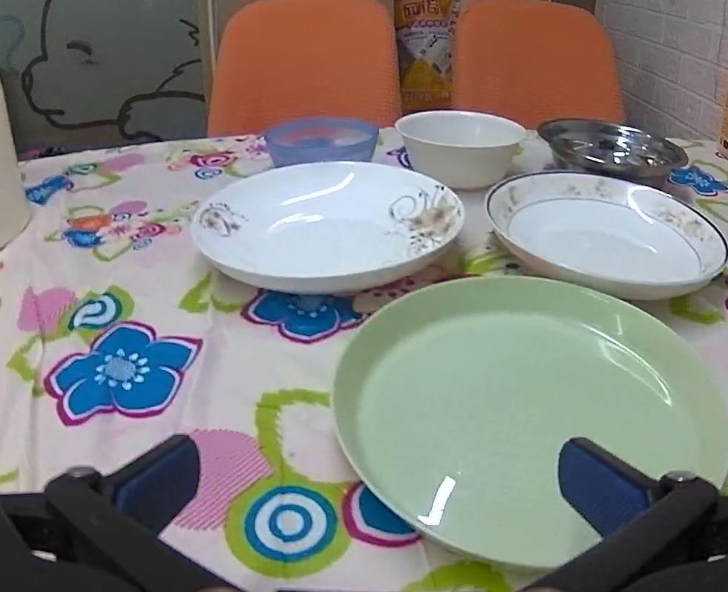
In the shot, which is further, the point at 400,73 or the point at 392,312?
the point at 400,73

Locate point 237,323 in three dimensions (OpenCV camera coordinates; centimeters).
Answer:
(-7.2, 1.5, 30.8)

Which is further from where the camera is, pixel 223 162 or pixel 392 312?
pixel 223 162

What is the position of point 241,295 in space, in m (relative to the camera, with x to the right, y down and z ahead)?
(-0.074, -0.001, 0.331)

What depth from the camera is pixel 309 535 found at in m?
0.19

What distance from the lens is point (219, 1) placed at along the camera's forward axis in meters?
1.16

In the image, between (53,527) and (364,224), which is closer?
(53,527)

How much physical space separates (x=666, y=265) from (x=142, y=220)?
0.41 meters

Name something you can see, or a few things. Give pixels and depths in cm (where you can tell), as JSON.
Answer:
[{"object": "steel bowl", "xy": [613, 151]}, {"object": "floral tablecloth", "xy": [123, 371], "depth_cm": 27.2}, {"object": "white bowl", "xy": [461, 147]}, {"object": "pale green plate", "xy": [531, 408], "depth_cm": 24.6}, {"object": "blue bowl", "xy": [321, 142]}]

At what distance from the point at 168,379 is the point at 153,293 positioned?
8.7 cm

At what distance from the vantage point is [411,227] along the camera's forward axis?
1.271ft

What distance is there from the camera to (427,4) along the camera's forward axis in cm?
127.6

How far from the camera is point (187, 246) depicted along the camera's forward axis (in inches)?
15.25

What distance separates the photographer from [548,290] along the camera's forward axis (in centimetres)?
29.8

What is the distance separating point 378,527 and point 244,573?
5.3cm

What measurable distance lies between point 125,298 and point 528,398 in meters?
0.25

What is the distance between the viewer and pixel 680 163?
421 mm

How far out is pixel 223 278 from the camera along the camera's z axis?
34.9cm
